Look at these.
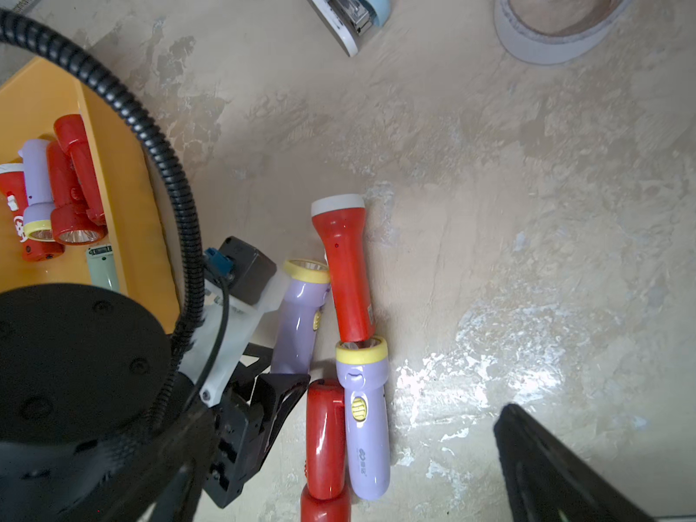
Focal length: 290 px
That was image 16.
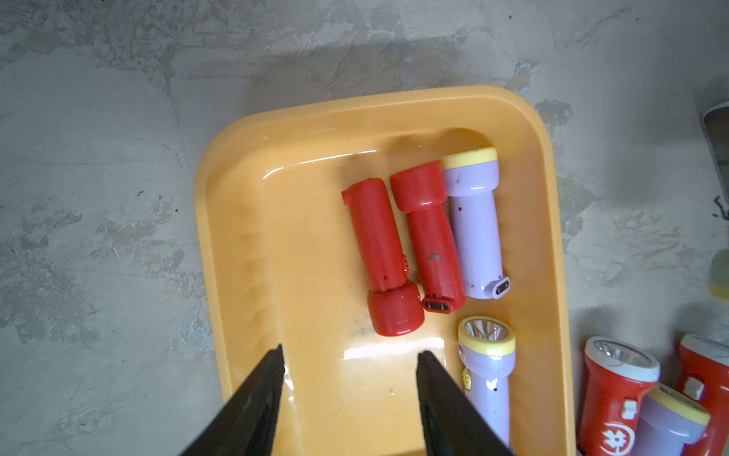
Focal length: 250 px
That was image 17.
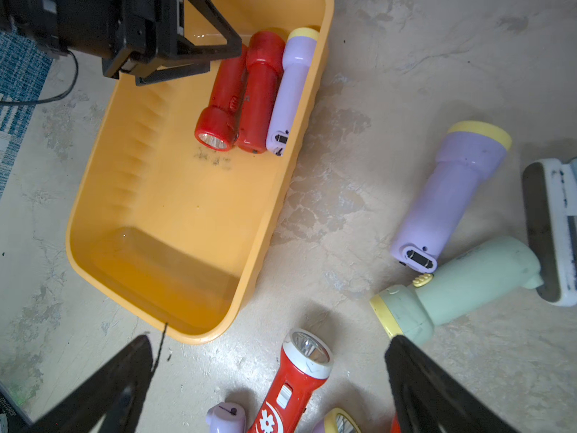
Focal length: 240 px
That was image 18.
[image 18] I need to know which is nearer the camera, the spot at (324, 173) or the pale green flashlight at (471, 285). The pale green flashlight at (471, 285) is nearer the lens.
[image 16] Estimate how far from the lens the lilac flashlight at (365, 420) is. The lilac flashlight at (365, 420) sits about 24.3 cm away.
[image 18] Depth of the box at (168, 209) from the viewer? Roughly 32.9 cm from the viewpoint.
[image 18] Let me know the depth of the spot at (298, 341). 23.6 cm.
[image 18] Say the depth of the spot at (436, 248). I'd estimate 21.3 cm.
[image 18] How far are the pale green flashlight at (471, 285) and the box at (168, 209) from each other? It's about 34.0 cm.
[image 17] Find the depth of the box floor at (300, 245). About 23.9 cm.
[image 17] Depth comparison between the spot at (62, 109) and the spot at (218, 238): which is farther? The spot at (62, 109) is the farther one.
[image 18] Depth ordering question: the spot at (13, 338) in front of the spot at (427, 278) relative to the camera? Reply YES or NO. NO
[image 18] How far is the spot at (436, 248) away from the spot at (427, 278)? Just about 2.4 cm.
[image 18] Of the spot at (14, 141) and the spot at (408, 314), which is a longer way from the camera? The spot at (14, 141) is deeper.
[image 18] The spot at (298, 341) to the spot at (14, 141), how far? My estimate is 72.1 cm.
